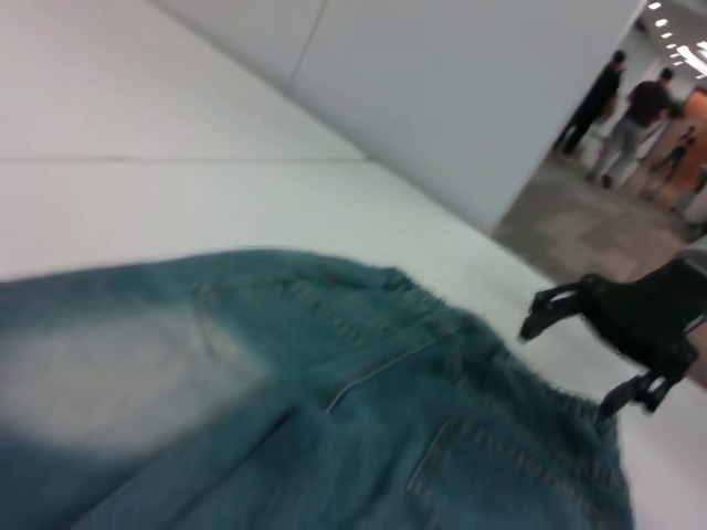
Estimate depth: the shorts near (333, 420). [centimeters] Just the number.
33.5
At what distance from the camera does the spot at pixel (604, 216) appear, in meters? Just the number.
5.088
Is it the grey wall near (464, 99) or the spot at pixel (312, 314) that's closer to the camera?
spot at pixel (312, 314)
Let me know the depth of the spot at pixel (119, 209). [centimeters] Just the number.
49.1
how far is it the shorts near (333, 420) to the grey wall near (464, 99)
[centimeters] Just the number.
68.0
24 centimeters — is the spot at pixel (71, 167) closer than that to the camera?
No
